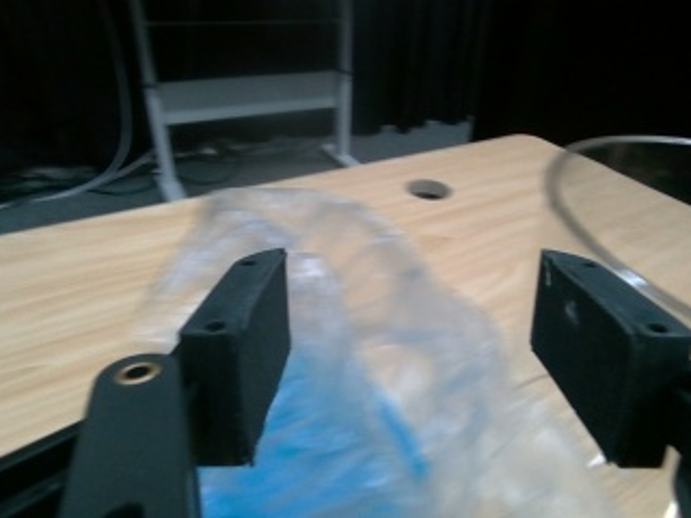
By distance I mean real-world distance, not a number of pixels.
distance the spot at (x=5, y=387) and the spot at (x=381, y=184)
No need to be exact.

approx. 0.4 meters

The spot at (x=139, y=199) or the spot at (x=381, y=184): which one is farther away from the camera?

the spot at (x=139, y=199)

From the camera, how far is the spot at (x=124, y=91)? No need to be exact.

approx. 1.8 meters

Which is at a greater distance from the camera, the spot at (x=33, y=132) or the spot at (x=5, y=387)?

the spot at (x=33, y=132)

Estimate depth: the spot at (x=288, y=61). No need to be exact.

approx. 2.0 meters

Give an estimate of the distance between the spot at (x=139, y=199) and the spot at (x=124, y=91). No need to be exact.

approx. 0.4 meters

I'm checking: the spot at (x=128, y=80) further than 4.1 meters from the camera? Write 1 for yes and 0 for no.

0

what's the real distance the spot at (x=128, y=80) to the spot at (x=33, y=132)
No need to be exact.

approx. 0.4 meters

